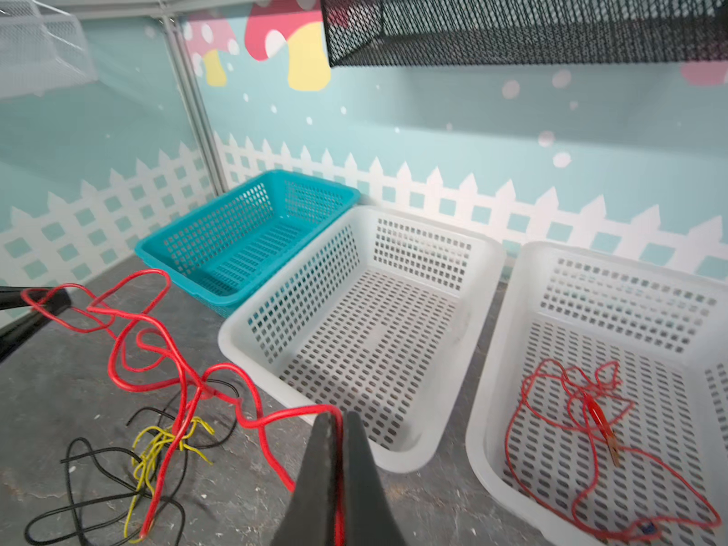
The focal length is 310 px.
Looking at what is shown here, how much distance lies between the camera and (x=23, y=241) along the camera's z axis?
0.534 metres

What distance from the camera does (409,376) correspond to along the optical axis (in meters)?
0.424

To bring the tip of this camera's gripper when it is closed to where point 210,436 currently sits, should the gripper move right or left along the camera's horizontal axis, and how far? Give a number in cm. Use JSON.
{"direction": "left", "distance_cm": 18.3}

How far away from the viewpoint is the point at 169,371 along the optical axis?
435 mm

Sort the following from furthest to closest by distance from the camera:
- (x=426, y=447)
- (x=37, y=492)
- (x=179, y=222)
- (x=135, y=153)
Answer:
1. (x=135, y=153)
2. (x=179, y=222)
3. (x=37, y=492)
4. (x=426, y=447)

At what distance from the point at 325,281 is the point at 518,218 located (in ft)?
1.119

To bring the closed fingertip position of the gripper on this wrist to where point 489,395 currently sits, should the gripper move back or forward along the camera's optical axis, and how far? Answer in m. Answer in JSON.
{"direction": "forward", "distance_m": 0.202}

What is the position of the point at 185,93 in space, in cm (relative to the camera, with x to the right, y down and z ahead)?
(-44.7, -41.9, 71.3)

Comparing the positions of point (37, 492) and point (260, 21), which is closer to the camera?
point (37, 492)

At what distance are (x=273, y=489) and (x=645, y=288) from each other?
1.684 ft

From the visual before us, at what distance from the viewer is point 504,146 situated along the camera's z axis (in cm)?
48.9

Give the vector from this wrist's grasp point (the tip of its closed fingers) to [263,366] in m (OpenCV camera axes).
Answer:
(-0.128, 0.070, 0.313)

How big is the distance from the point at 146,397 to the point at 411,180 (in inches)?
21.40

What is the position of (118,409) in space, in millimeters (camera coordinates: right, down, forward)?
(-333, 173, 395)

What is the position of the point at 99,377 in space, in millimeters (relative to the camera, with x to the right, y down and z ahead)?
(-394, 145, 428)

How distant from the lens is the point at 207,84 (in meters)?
0.707

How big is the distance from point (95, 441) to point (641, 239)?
30.74 inches

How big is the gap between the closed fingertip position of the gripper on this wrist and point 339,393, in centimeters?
32.6

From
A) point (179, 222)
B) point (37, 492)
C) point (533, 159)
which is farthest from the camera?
point (179, 222)

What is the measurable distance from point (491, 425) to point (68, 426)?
519 millimetres

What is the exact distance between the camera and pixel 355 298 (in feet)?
1.735

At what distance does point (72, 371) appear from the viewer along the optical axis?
17.18 inches

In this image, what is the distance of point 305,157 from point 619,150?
1.788ft

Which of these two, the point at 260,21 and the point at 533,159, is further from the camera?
the point at 260,21

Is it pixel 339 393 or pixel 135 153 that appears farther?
pixel 135 153

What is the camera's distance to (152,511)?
303 mm

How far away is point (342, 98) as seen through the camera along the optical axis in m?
0.568
